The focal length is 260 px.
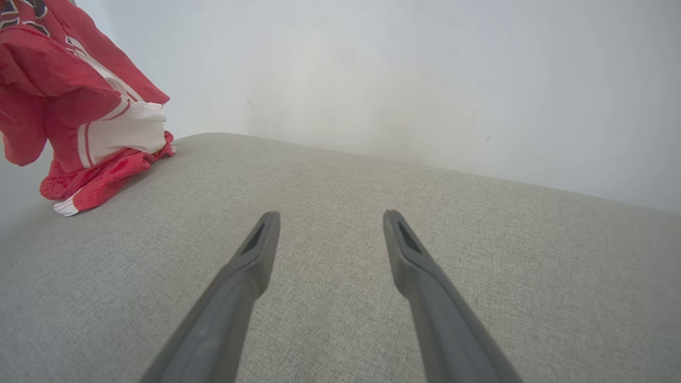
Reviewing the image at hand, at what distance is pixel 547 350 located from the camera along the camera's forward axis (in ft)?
0.481

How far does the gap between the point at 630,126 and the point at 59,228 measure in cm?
74.9

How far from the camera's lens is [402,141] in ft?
1.729

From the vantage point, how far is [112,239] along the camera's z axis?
256 mm

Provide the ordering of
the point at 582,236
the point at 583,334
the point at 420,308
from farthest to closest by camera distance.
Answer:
the point at 582,236 → the point at 583,334 → the point at 420,308

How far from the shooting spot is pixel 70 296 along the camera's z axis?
206 millimetres

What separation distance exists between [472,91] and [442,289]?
1.463ft

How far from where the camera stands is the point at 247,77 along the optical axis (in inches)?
25.31

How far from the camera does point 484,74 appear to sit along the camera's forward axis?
0.406 meters

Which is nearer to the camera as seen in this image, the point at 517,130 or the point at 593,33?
the point at 593,33

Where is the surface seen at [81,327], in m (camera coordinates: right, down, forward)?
(-0.191, 0.101, 0.182)

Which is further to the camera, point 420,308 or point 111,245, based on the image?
point 111,245

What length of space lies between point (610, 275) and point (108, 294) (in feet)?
1.281

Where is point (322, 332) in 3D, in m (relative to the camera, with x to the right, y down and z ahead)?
(-0.011, 0.091, 0.167)

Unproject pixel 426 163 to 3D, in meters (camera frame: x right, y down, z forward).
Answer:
(0.174, -0.054, 0.524)

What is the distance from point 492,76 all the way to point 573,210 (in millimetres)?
245

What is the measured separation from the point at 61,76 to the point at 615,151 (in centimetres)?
72.0

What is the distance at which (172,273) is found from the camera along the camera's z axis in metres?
0.213

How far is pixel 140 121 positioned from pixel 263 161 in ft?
0.628

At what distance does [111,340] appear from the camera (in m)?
0.172

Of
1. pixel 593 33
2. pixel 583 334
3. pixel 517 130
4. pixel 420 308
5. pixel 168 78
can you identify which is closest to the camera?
pixel 420 308

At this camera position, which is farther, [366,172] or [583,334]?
[366,172]

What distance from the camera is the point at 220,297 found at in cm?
6.9
